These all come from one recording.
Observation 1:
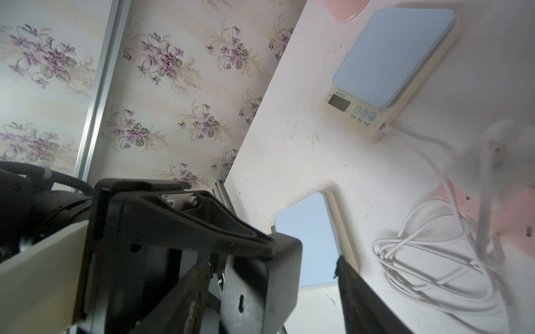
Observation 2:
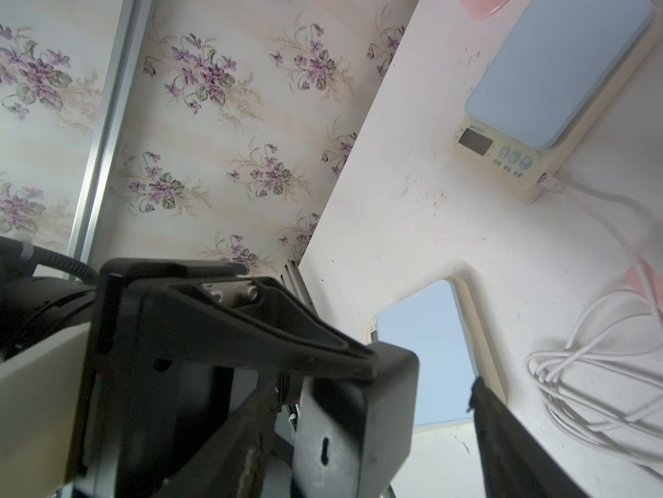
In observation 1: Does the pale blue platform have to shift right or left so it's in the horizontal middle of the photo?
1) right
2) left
2)
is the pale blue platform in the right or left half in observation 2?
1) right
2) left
1)
